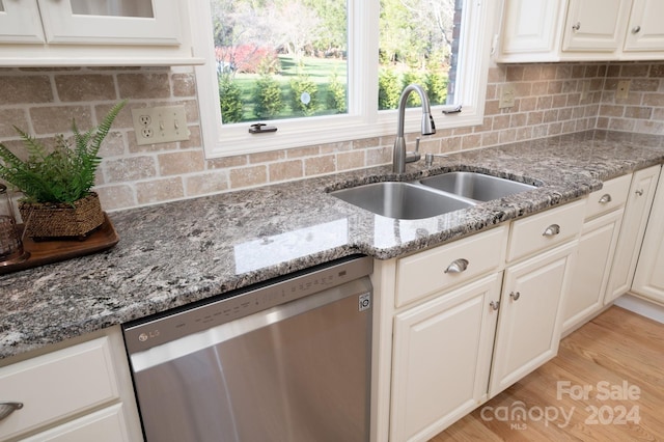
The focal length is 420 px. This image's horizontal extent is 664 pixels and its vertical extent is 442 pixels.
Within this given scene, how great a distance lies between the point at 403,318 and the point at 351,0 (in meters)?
1.29

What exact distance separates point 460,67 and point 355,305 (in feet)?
5.13

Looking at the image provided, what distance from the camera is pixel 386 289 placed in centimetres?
115

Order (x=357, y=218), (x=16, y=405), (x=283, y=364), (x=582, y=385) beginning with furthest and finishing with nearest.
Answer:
(x=582, y=385) → (x=357, y=218) → (x=283, y=364) → (x=16, y=405)

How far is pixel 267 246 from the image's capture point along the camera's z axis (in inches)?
42.8

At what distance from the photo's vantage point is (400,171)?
1.76 metres

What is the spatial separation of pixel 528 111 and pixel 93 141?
2247mm

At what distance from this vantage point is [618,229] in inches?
81.2

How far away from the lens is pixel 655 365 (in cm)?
198

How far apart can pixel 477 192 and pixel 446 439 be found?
105 cm

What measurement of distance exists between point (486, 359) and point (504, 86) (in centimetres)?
147

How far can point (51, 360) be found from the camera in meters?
0.77

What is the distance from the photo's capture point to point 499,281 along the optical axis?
1.45 metres

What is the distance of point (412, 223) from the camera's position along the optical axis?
1233mm

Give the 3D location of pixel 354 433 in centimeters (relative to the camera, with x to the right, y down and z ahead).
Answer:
(7, 67, 132)

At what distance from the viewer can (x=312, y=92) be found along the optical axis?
1.73 meters

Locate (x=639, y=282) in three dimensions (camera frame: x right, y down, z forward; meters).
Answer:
(1.70, 0.34, 2.30)

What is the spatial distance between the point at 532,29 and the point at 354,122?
1.04 m

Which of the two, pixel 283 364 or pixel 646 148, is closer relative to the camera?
pixel 283 364

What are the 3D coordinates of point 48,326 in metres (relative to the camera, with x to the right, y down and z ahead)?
(-0.52, 0.19, 0.76)

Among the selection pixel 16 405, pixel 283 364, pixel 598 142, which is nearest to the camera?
pixel 16 405

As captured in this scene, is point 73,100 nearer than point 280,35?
Yes

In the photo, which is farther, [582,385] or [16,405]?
[582,385]
